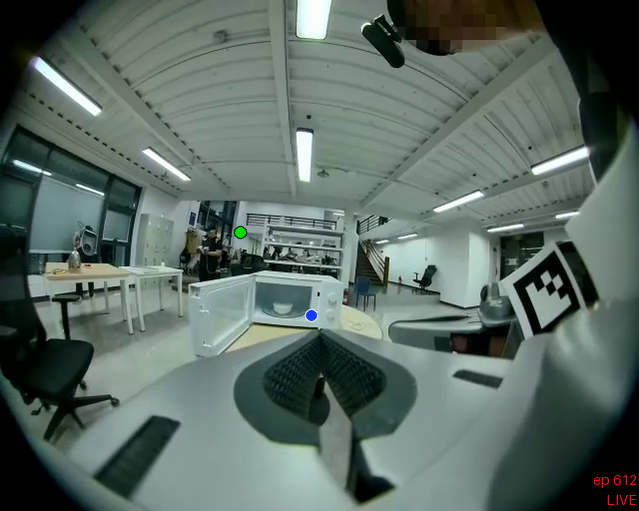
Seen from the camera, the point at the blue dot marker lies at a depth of 0.72 metres.
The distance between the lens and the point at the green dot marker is 4.46 metres.
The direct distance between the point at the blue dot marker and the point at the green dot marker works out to 4.60 metres.
